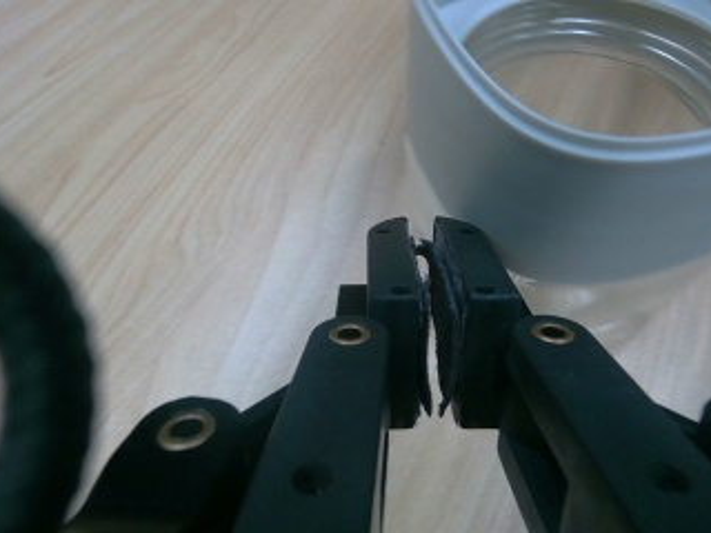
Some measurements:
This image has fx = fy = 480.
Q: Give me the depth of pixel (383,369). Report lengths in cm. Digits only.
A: 6.8
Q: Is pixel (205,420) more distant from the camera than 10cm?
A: No.
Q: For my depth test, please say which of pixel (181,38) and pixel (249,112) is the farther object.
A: pixel (181,38)
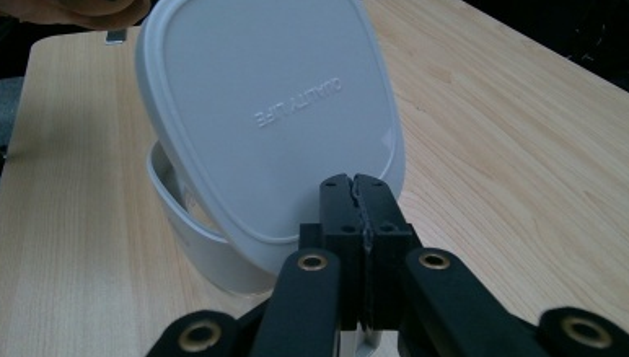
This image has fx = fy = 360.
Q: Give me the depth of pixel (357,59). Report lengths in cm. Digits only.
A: 11.7
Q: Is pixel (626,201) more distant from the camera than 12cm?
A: Yes.
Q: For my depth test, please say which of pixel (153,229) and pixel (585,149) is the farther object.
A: pixel (585,149)
